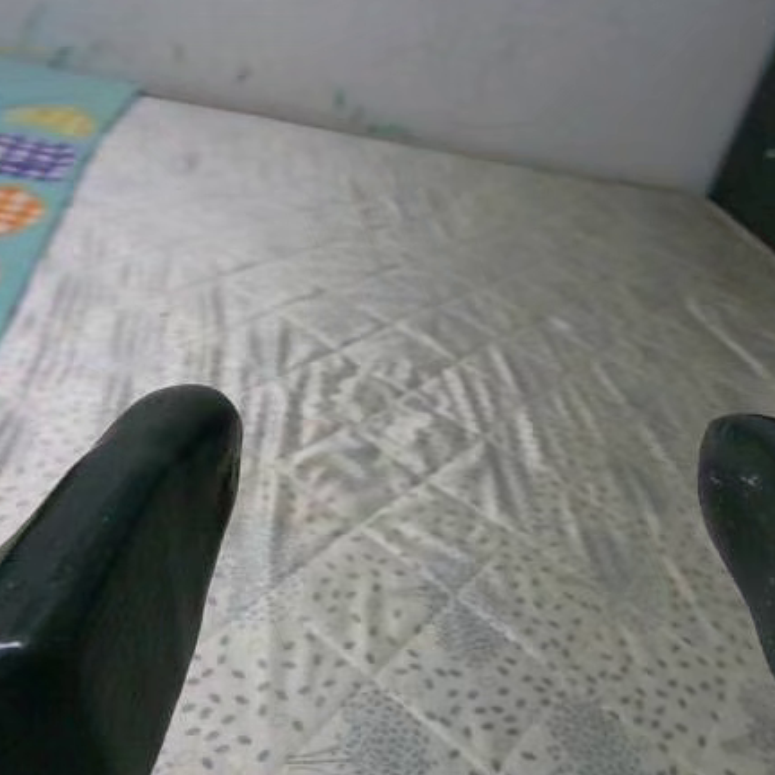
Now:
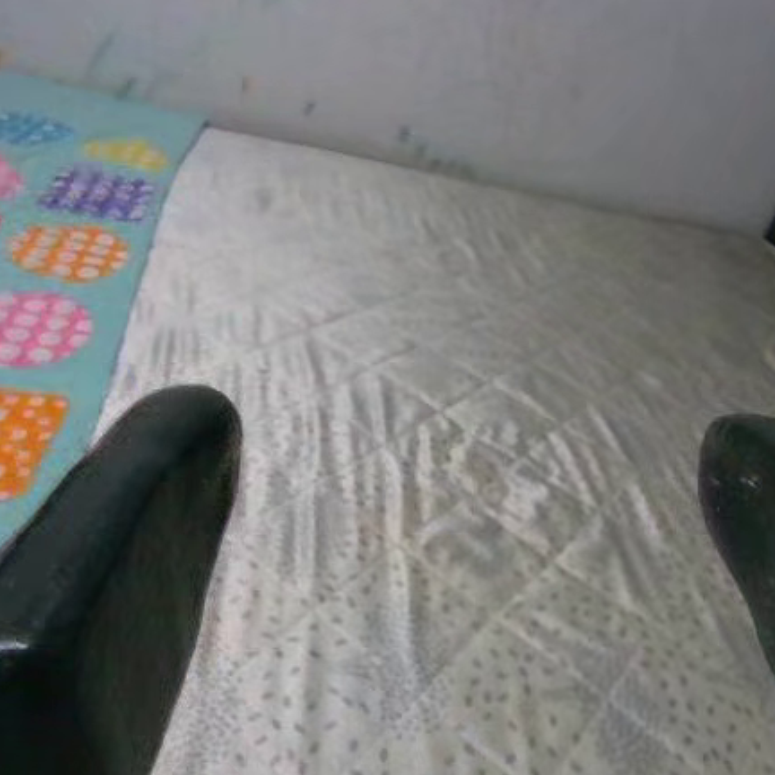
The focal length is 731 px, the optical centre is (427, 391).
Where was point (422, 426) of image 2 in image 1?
[315, 362]
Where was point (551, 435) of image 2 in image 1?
[446, 371]
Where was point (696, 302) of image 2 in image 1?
[623, 254]
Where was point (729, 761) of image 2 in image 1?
[567, 649]
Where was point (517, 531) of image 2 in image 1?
[393, 454]
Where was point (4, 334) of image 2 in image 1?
out of view
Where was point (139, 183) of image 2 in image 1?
[62, 146]
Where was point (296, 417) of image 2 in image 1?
[190, 353]
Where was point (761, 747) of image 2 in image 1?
[603, 638]
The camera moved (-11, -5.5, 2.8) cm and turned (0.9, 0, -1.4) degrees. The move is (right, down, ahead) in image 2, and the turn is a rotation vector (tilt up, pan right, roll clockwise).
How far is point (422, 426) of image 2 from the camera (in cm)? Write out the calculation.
In image 1: (315, 362)
Lens distortion: small
Corrected for the turn = (315, 362) rotated by (-0.9, 0, 1.4) degrees = (316, 371)
Shift in x = 316 - 422 = -106 px
Pixels from centre = 316 - 427 = -111 px
Depth = (focal length × move right - pixels from centre × move ahead) / shift = (731 × (-11) - (-111) × 2.8) / (-106) = (-8041 - (-310.8)) / (-106) = -7730.2 / (-106) = 72.9 cm
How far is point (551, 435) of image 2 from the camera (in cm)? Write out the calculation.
In image 1: (446, 371)
Lens distortion: small
Corrected for the turn = (446, 371) rotated by (-0.9, 0, 1.4) degrees = (446, 383)
Shift in x = 446 - 551 = -105 px
Pixels from centre = 446 - 427 = 19 px
Depth = (focal length × move right - pixels from centre × move ahead) / shift = (731 × (-11) - 19 × 2.8) / (-105) = (-8041 - 53.2) / (-105) = -8094.2 / (-105) = 77.1 cm
